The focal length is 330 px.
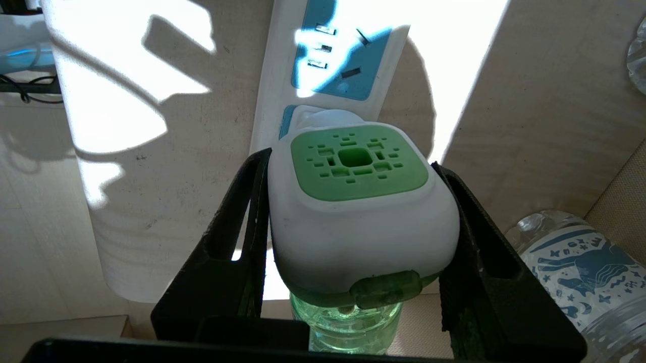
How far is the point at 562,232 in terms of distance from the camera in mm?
228

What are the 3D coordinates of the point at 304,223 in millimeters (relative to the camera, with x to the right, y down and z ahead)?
(-5, 11, 87)

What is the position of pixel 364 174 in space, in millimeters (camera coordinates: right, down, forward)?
(12, -3, 96)

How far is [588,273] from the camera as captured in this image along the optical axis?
20.2 centimetres

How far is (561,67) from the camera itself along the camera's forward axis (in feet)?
0.61

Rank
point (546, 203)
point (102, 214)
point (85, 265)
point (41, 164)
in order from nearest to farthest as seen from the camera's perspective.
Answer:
1. point (102, 214)
2. point (546, 203)
3. point (41, 164)
4. point (85, 265)

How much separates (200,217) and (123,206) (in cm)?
4.2

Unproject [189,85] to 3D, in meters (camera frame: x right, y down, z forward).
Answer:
(-0.064, -0.047, 0.154)

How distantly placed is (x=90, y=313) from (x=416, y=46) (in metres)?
1.61

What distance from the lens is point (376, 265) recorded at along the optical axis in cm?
8.6

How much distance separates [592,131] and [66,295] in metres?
1.60

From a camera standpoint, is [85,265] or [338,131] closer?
[338,131]

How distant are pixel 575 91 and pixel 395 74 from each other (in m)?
0.12

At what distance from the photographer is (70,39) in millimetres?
136

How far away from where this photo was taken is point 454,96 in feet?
0.60

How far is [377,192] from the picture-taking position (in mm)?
91

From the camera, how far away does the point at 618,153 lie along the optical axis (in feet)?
0.77

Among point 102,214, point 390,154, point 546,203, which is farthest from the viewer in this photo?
point 546,203

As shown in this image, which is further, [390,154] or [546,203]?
[546,203]

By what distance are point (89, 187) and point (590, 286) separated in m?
0.30

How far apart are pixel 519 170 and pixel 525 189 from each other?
0.82 inches

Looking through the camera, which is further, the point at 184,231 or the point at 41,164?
the point at 41,164

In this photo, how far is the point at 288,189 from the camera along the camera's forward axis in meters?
0.09
